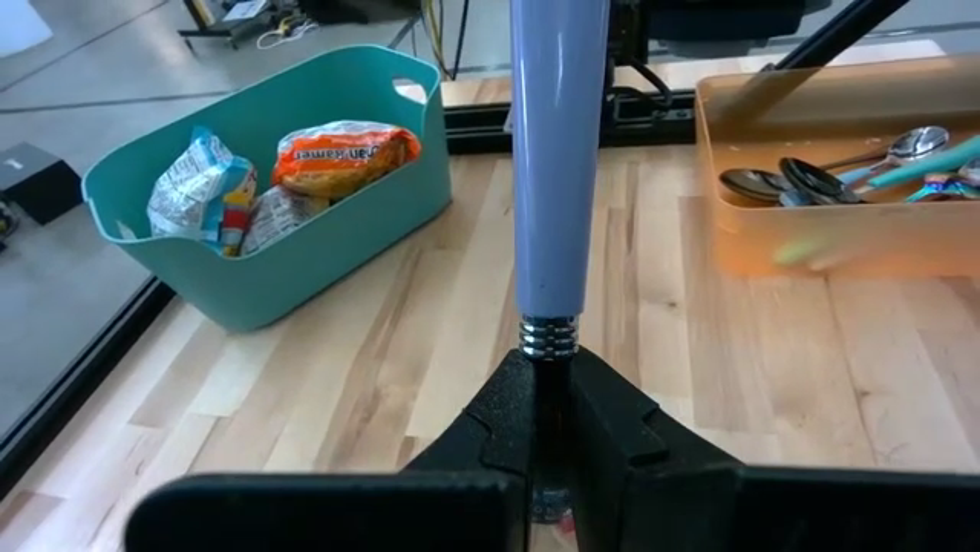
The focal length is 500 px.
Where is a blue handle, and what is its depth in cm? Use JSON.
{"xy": [951, 160], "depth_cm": 37.6}
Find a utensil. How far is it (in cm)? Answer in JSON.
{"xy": [924, 140], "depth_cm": 39.5}
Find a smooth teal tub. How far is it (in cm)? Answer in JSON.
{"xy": [247, 290], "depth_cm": 36.7}
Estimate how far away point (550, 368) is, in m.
0.094
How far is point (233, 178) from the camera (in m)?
0.373
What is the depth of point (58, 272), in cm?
213.1
